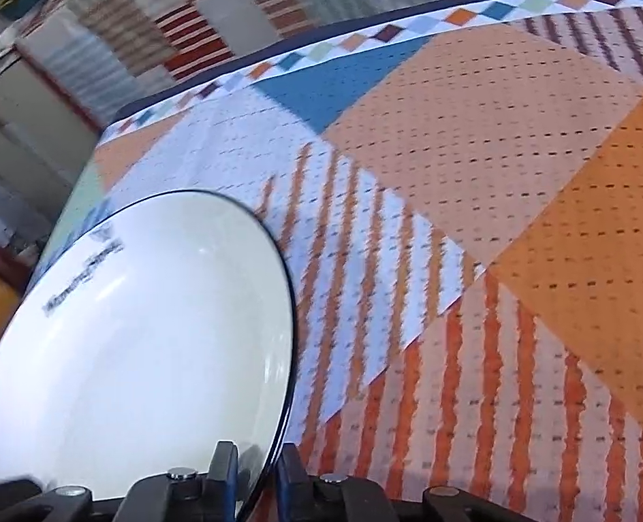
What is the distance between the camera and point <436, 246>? 18.8 centimeters.
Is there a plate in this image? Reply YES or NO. YES.
